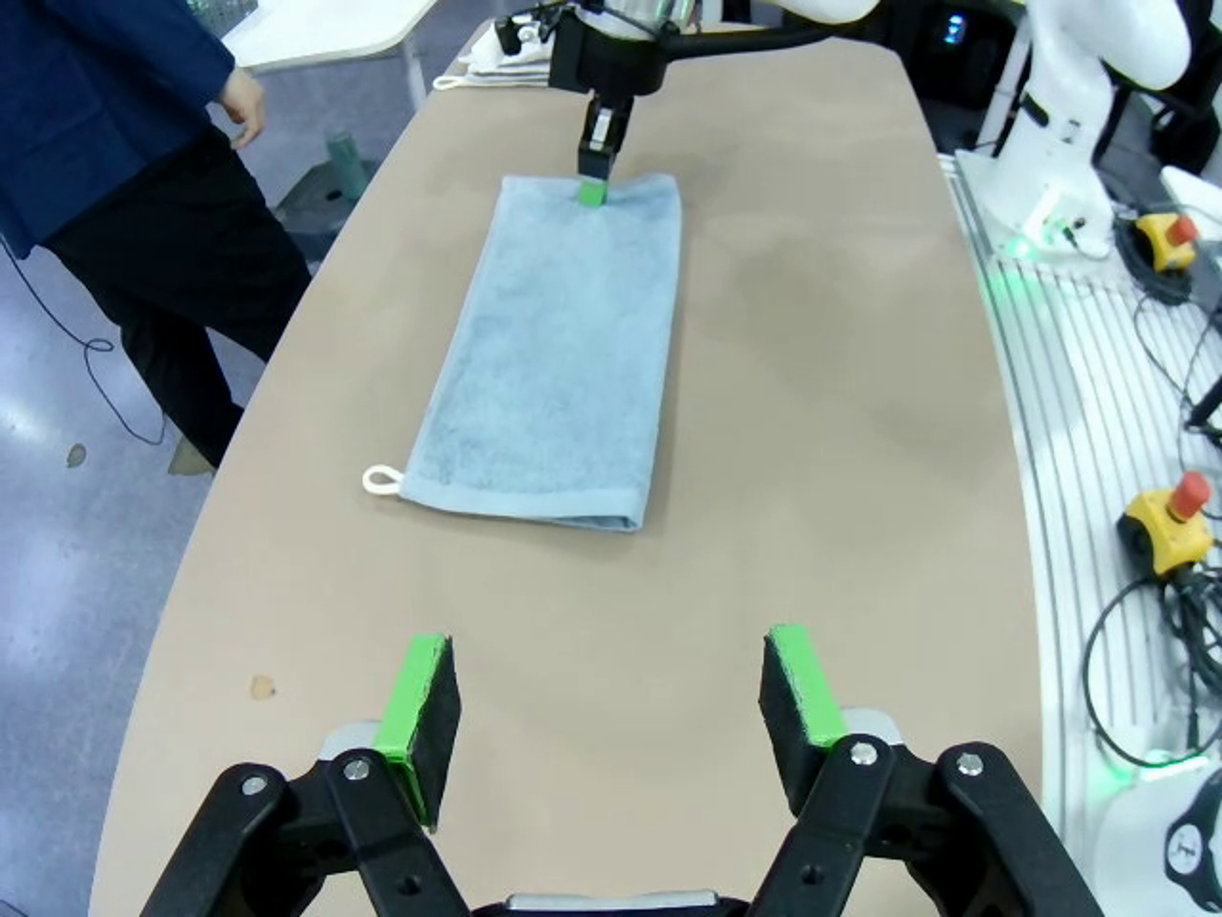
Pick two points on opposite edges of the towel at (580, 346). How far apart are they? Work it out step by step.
Actual size ≈ 16.6 cm
Edge pixels: (456, 330), (666, 358)
Size in the image = √((666 − 456)² + (358 − 330)²) = 212 px
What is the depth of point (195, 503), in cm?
147.3
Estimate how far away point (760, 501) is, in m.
0.448
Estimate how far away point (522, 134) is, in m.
0.677
